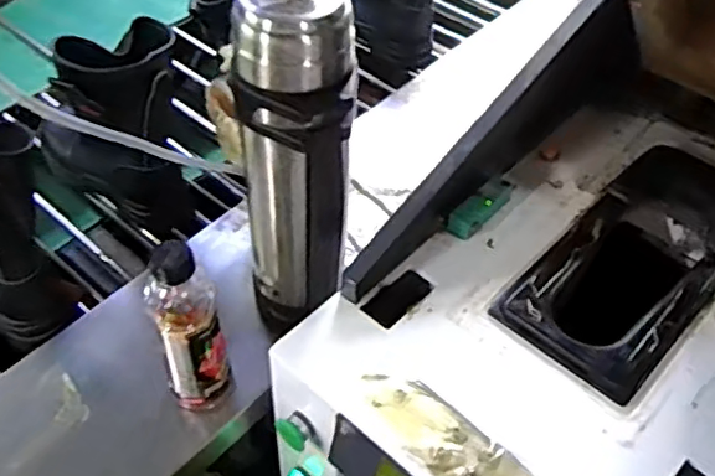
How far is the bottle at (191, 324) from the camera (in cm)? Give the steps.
Edge pixels: (162, 242), (212, 405)
True size ≈ 17.3 cm
Apparent size = √((212 − 162)² + (405 − 242)²) = 170 px
Focal length ≈ 720 px
Distance from the camera = focal length × true size ÷ apparent size = 720 × 17.3 ÷ 170 = 73.3 cm
